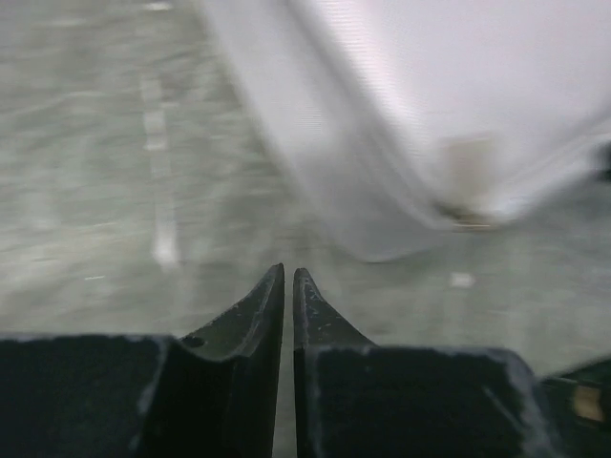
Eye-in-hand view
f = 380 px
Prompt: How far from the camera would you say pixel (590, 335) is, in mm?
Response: 264 mm

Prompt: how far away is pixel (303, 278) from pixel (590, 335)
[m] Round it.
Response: 0.25 m

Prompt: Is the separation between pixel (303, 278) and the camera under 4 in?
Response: No

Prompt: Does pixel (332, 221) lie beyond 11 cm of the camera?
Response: Yes

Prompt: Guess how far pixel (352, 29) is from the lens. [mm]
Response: 161 mm

